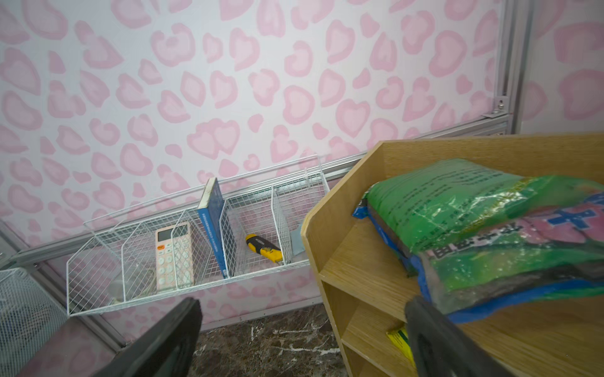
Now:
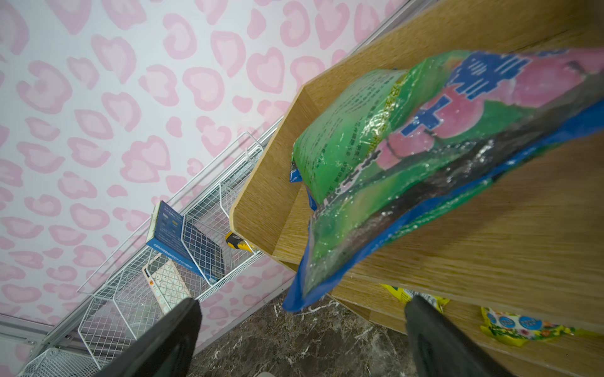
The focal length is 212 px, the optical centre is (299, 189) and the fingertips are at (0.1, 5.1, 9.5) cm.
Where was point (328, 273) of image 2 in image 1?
[471, 305]
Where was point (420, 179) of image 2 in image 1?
[571, 262]
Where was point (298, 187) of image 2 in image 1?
[353, 222]
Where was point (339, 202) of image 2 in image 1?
[473, 252]
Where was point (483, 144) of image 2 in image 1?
out of view
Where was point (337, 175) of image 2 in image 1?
[433, 229]
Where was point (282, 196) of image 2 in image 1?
[342, 224]
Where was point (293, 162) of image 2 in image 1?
[364, 200]
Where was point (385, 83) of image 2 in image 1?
[495, 176]
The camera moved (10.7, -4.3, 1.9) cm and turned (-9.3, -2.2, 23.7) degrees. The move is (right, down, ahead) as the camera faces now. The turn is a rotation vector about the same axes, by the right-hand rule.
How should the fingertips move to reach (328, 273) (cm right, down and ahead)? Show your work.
Same point in image 1: (471, 305)
Lens distortion: small
Corrected for the turn = (471, 305) rotated by (9.3, 2.2, -23.7) degrees = (502, 190)
Disparity in x = 502 − 328 = 174 px
Pixels from centre = 502 − 299 = 203 px
Depth = (focal length × move right − pixels from centre × move ahead) ÷ disparity = (212 × 10.7 − 203 × 1.9) ÷ 174 = (2268.4 − 385.7) ÷ 174 = 1882.7 ÷ 174 = 10.8 cm
Right of the camera ≈ 1.5 cm
Down from the camera ≈ 4.0 cm
Offset = (right, down, depth) − fingertips = (1.5, 4.0, 10.8) − (0.1, 5.1, 9.5) = (1.4, -1.1, 1.3) cm
Between the fingers? no
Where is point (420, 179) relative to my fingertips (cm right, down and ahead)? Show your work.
Same point in image 1: (571, 262)
Lens distortion: small
Corrected for the turn = (571, 262) rotated by (9.3, 2.2, -23.7) degrees = (594, 108)
Disparity in x = 594 − 420 = 174 px
Pixels from centre = 594 − 299 = 295 px
Depth = (focal length × move right − pixels from centre × move ahead) ÷ disparity = (212 × 10.7 − 295 × 1.9) ÷ 174 = (2268.4 − 560.5) ÷ 174 = 1707.9 ÷ 174 = 9.8 cm
Right of the camera = (x − centre x) × depth ÷ focal length = (420 − 299) × 9.8 ÷ 212 = 5.6 cm
Down from the camera = (y − centre y) × depth ÷ focal length = (179 − 189) × 9.8 ÷ 212 = -0.5 cm
Offset = (right, down, depth) − fingertips = (5.6, -0.5, 9.8) − (0.1, 5.1, 9.5) = (5.5, -5.6, 0.3) cm
Between the fingers? no
